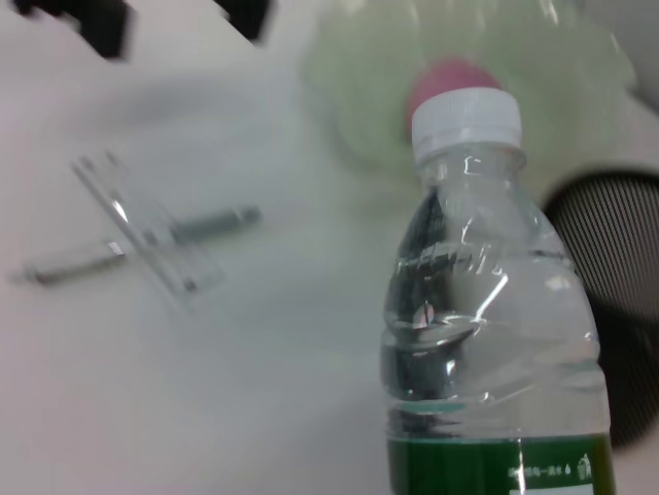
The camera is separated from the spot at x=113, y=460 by 28.9 cm.
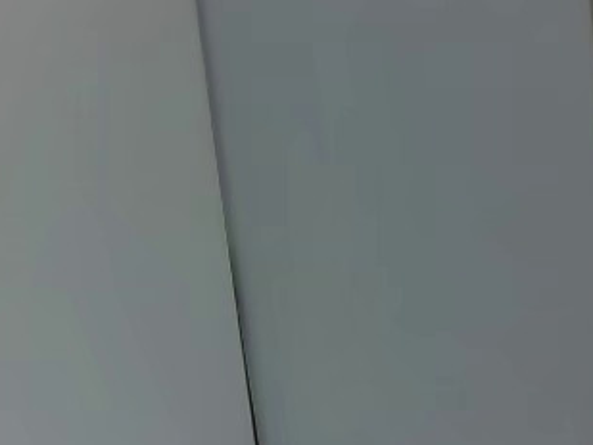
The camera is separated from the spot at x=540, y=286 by 61.3 cm.
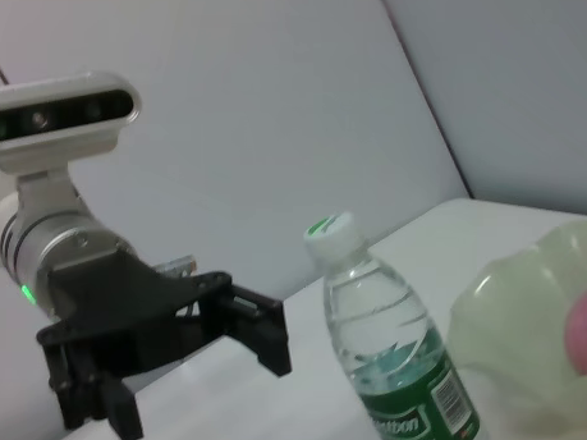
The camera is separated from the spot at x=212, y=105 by 82.6 cm.
